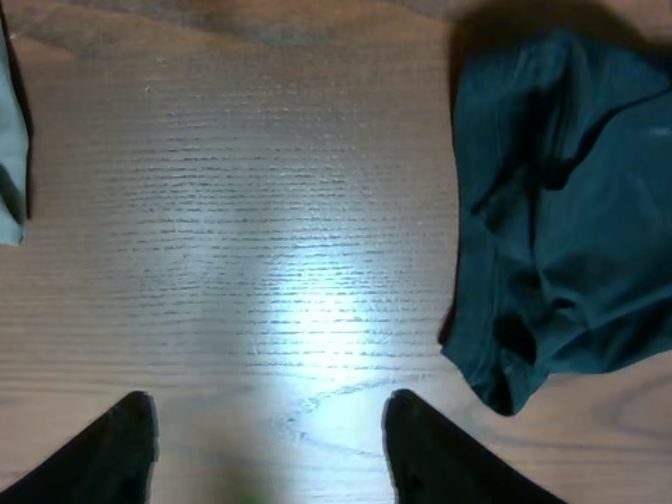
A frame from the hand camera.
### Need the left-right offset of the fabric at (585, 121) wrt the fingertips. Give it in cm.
right by 12.0

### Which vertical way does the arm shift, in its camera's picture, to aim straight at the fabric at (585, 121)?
up

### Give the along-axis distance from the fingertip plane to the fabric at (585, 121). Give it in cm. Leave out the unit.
10.6

